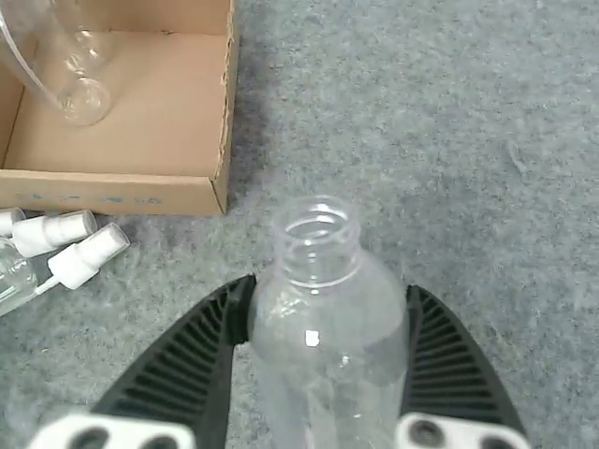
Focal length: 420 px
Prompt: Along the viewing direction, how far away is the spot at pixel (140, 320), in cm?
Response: 25.3 cm, roughly.

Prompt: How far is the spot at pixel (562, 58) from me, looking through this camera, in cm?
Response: It's about 34.9 cm away.

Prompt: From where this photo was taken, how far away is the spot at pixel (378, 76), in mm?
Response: 335 mm.

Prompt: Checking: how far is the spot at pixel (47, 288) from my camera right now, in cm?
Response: The camera is 25.6 cm from the spot at pixel (47, 288).

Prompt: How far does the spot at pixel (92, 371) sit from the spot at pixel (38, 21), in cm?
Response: I get 24.2 cm.

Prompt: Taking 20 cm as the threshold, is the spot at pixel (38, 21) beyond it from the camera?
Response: Yes.

